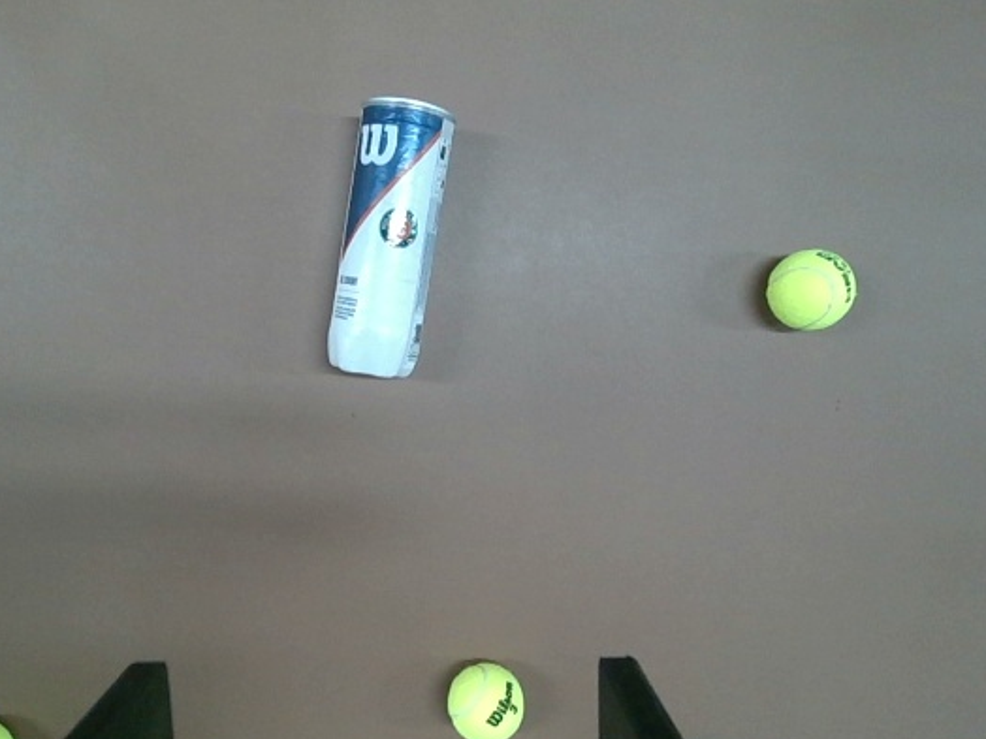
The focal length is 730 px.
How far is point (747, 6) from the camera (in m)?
0.598
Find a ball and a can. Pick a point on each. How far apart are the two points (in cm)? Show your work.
Ball: pixel (811, 284), depth ~ 57.7 cm
Can: pixel (405, 134), depth ~ 54.2 cm
Gap in the image plane ~ 34.0 cm
Depth gap = 57.7 - 54.2 = 3.5 cm
Distance = sqrt(gap in the image plane**2 + depth gap**2) = sqrt(34.0**2 + 3.5**2) = 34.2 cm
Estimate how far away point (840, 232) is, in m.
0.626
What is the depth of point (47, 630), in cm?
66.2
